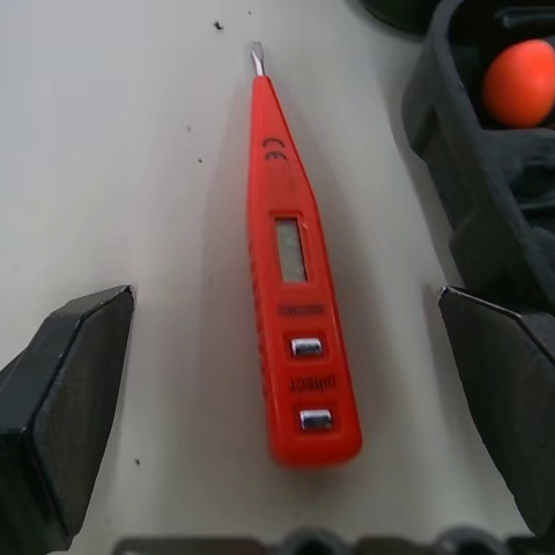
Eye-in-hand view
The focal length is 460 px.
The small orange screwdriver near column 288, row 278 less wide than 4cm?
yes

